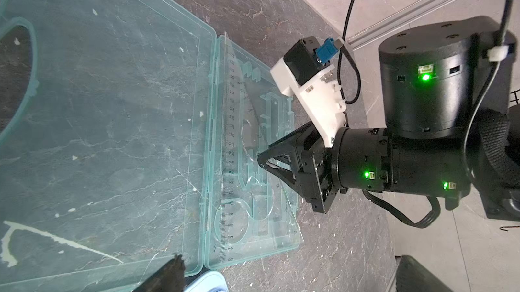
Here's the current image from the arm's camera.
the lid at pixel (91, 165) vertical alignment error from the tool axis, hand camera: Up: 0.005 metres
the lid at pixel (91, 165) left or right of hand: Left
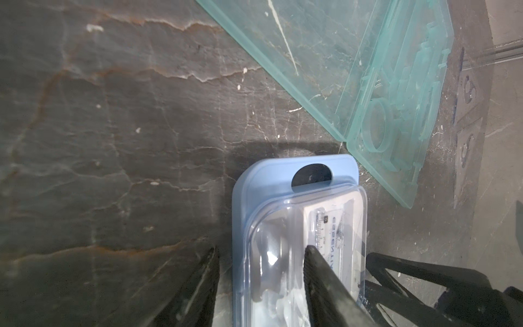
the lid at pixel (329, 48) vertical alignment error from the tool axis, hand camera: Up: 0.094 metres
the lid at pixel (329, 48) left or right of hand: Right
